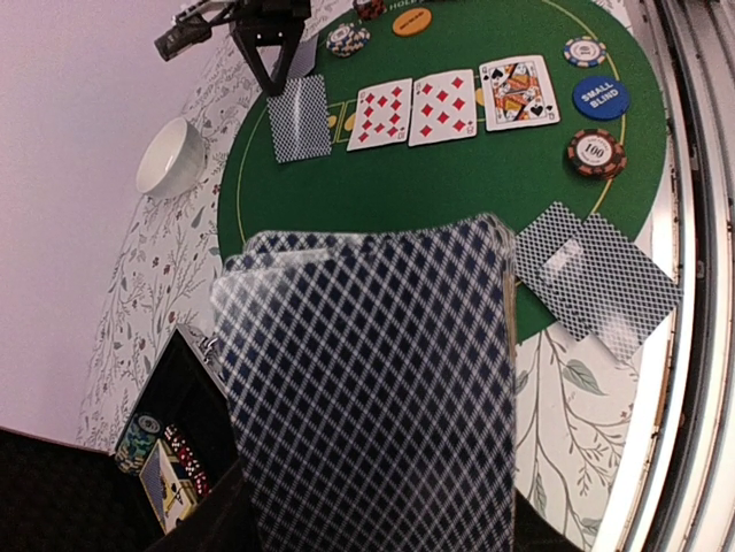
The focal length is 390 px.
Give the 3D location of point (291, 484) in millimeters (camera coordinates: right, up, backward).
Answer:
(-14, -41, -66)

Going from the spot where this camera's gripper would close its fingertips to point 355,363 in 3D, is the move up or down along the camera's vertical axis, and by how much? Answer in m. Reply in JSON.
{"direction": "up", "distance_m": 0.036}

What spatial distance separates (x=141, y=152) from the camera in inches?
22.95

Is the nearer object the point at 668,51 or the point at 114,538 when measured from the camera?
the point at 668,51

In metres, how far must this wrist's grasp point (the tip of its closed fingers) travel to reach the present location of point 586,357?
0.187

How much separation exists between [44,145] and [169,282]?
310 millimetres

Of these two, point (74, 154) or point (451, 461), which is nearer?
point (451, 461)

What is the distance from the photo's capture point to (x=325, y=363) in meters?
0.067

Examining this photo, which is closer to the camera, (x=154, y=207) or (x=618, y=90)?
(x=618, y=90)

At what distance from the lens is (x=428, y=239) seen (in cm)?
6.7

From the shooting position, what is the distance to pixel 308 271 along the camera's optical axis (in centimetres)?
6.9

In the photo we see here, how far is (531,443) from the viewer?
21.7 centimetres

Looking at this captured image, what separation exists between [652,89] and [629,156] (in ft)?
0.245

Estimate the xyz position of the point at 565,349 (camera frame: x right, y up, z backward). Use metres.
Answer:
(0.129, -0.050, -0.226)

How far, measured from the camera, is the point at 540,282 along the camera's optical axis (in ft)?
0.790

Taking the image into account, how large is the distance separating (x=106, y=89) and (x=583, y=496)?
0.778 m

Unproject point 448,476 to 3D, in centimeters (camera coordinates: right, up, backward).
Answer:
(1.5, -3.6, -6.1)

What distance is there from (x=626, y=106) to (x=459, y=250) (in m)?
0.286

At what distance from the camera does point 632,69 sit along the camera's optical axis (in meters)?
0.247

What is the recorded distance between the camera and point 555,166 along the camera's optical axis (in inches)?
10.34

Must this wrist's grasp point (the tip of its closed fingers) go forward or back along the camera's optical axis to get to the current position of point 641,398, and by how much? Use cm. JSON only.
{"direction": "forward", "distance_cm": 9.7}

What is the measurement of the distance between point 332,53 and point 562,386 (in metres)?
0.447

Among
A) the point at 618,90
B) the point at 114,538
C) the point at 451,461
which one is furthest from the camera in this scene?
the point at 114,538

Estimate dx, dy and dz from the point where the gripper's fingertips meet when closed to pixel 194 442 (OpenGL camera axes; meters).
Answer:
(-0.171, -0.120, -0.251)

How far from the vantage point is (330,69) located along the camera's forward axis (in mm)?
433

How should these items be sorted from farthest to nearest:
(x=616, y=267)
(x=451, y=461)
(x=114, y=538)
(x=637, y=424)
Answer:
(x=114, y=538), (x=616, y=267), (x=637, y=424), (x=451, y=461)

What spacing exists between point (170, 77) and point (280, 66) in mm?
404
